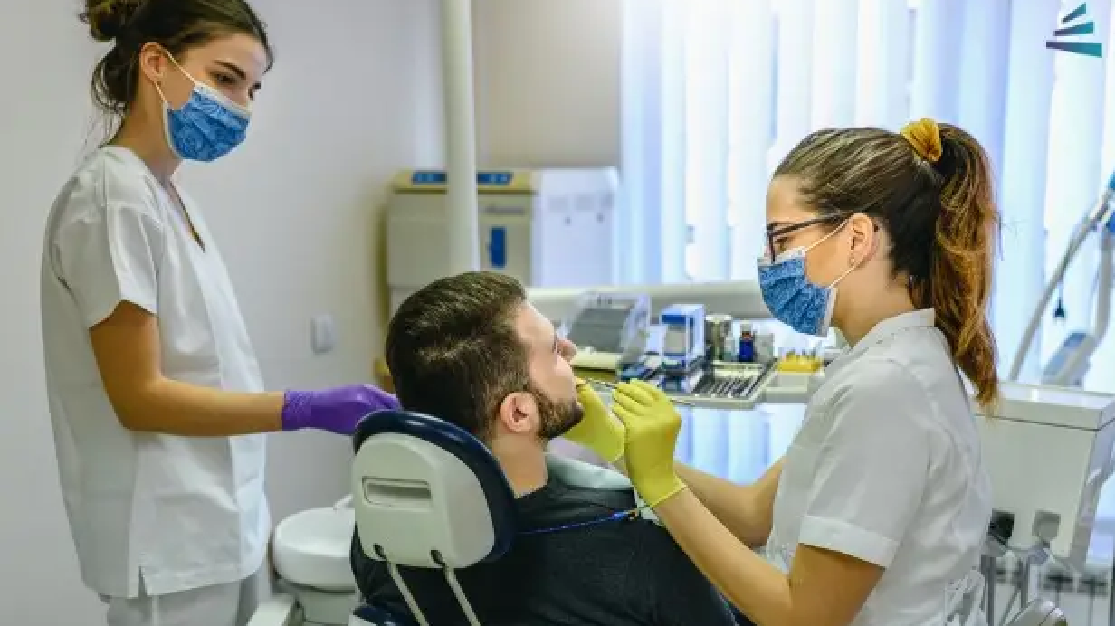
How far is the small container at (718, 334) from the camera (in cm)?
232.2
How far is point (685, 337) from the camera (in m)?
2.227
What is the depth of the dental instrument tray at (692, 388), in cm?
214.8
